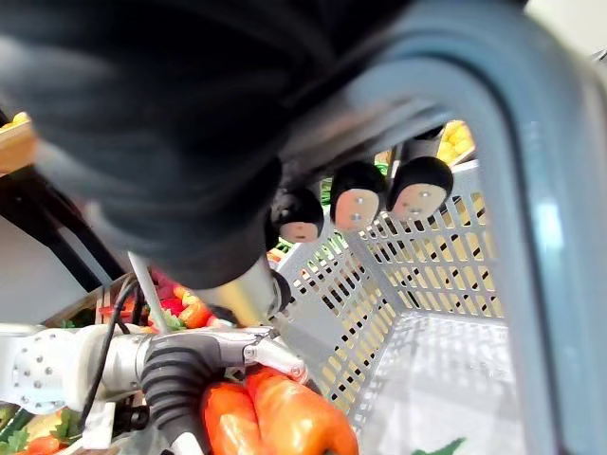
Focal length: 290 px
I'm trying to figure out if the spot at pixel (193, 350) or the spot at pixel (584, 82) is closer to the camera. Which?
The spot at pixel (584, 82).

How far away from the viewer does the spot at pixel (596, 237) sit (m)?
Approximately 0.044 meters.

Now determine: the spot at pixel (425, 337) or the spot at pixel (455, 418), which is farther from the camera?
The spot at pixel (425, 337).

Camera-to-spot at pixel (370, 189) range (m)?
Approximately 0.092 meters.

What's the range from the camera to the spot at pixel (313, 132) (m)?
Approximately 0.068 meters.

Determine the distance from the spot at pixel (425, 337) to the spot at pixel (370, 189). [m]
Approximately 0.323 meters.

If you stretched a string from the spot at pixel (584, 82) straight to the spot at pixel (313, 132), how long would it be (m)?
Approximately 0.048 meters.

